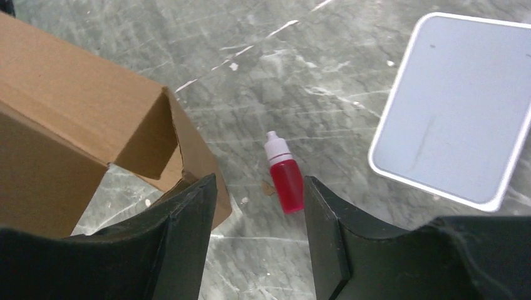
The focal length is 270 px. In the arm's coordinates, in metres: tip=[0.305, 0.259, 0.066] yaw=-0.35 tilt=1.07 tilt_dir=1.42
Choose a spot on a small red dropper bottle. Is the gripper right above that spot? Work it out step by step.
Small red dropper bottle: at (284, 171)
Where the gripper would land: (281, 185)
Gap right in the image ≈ 0.003 m
Gap up in the image ≈ 0.010 m
Image right, in the arm's axes = (cos(yaw), sin(yaw)) = (cos(-0.35), sin(-0.35)) = (0.939, -0.343)
Image up, in the arm's axes = (-sin(yaw), cos(yaw)) = (0.343, 0.939)
Move = gap right * image right + gap up * image up = 0.003 * (0.939, -0.343) + 0.010 * (0.343, 0.939) = (0.006, 0.008) m
New position = tip + move = (0.305, 0.259) + (0.006, 0.008) = (0.311, 0.267) m
Distance to move = sqrt(0.006^2 + 0.008^2) = 0.010 m
Lined up (within 0.02 m)? 0.010 < 0.02, so yes
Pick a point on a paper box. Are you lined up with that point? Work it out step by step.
Paper box: at (87, 114)
Where the gripper would land: (281, 185)
Gap right in the image ≈ -0.078 m
Gap up in the image ≈ 0.034 m
Image right, in the arm's axes = (cos(yaw), sin(yaw)) = (cos(-0.35), sin(-0.35)) = (0.939, -0.343)
Image up, in the arm's axes = (-sin(yaw), cos(yaw)) = (0.343, 0.939)
Move = gap right * image right + gap up * image up = -0.078 * (0.939, -0.343) + 0.034 * (0.343, 0.939) = (-0.062, 0.059) m
New position = tip + move = (0.305, 0.259) + (-0.062, 0.059) = (0.243, 0.318) m
Distance to move = sqrt((-0.062)^2 + 0.059^2) = 0.086 m
Lined up (within 0.02 m)? 0.086 >= 0.02, so no
